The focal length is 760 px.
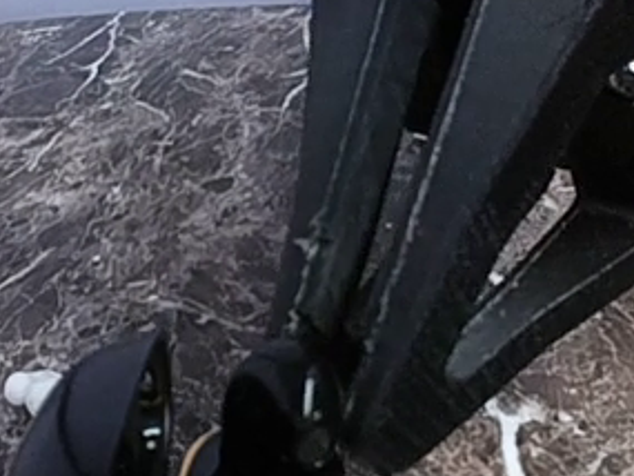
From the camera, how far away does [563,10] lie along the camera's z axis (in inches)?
3.55

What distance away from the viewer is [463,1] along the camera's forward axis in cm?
12.0

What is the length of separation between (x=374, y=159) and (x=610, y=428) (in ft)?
0.60

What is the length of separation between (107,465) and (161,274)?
0.26 metres

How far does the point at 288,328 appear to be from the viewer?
0.11m

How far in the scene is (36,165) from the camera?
42.6 centimetres

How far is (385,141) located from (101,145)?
35.9 centimetres

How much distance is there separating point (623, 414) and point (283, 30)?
0.42m

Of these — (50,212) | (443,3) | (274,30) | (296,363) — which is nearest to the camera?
(296,363)

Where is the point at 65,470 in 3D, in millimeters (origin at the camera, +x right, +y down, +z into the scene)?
(-28, 26, 81)

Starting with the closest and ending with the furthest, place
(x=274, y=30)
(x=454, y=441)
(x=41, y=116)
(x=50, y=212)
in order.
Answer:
1. (x=454, y=441)
2. (x=50, y=212)
3. (x=41, y=116)
4. (x=274, y=30)

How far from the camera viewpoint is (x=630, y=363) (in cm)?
27.1

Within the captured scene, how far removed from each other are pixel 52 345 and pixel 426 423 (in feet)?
0.76

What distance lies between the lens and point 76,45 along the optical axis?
0.59 metres

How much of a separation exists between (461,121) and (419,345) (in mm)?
29

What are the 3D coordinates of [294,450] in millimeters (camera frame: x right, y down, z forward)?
(-3, 27, 94)

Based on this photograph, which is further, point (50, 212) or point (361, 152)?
point (50, 212)

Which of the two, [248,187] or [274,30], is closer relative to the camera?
[248,187]

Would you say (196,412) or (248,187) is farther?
(248,187)

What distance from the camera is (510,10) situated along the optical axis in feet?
0.31

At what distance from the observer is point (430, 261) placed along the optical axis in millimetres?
96

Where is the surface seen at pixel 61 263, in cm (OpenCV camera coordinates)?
(-12.0, 1.2, 34.5)

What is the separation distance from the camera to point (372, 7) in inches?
4.45
